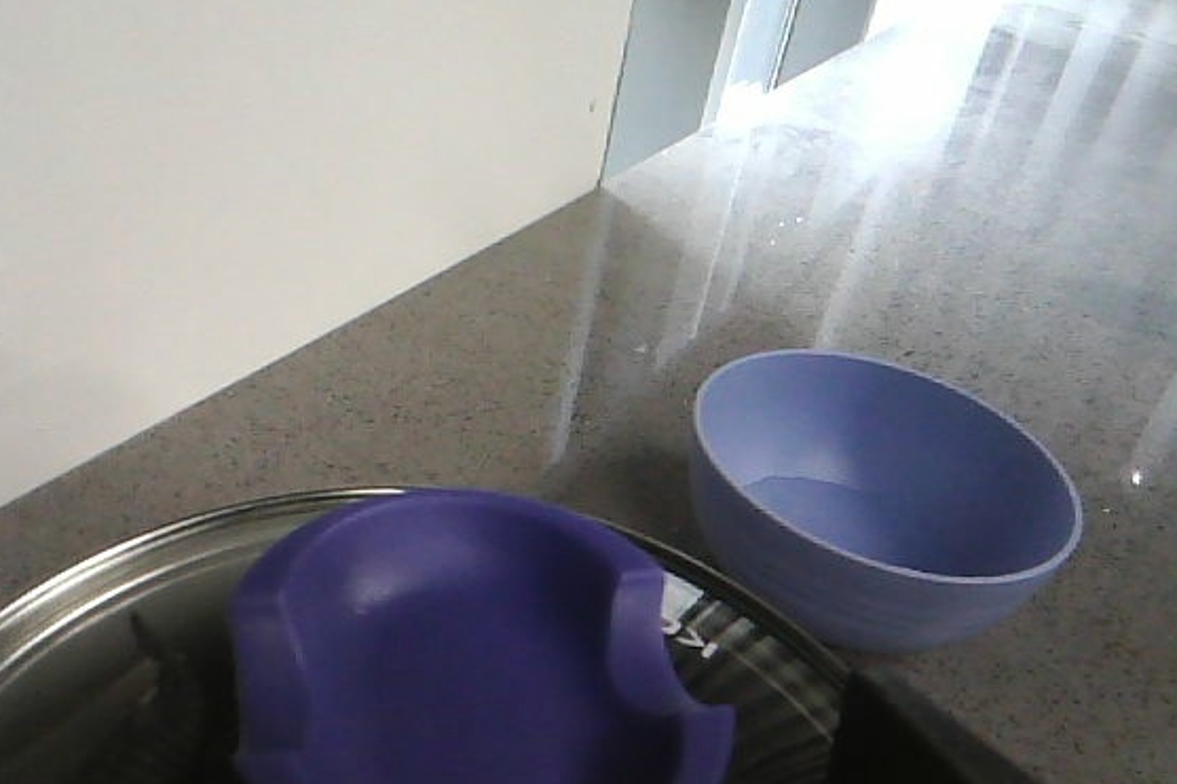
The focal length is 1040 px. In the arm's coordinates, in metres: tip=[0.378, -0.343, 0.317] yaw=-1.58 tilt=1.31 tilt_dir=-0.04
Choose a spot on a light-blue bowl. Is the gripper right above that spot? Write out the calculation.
Light-blue bowl: at (871, 499)
Spot straight below the gripper: (517, 770)
Error right in the image ≈ 0.185 m
Error up in the image ≈ 0.295 m
Image right, in the arm's axes = (cos(yaw), sin(yaw)) = (cos(-1.58), sin(-1.58)) = (-0.009, -1.000)
Image up, in the arm's axes = (-sin(yaw), cos(yaw)) = (1.000, -0.009)
Move = error right × image right + error up × image up = 0.185 × (-0.009, -1.000) + 0.295 × (1.000, -0.009) = (0.293, -0.188) m
Goal = tip + move = (0.378, -0.343) + (0.293, -0.188) = (0.671, -0.531) m
Length of the move = √(0.293² + (-0.188)²) = 0.348 m
Lined up (within 0.02 m)? 0.348 ≥ 0.02, so no
